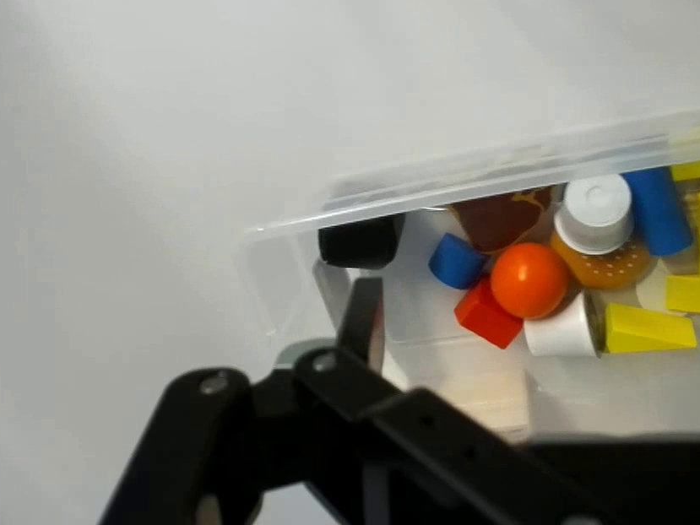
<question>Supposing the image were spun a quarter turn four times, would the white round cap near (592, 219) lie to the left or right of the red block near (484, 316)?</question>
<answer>right</answer>
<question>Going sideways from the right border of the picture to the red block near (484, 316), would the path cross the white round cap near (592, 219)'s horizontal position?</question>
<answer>yes</answer>
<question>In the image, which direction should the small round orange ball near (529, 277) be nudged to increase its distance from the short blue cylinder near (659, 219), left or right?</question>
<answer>left</answer>
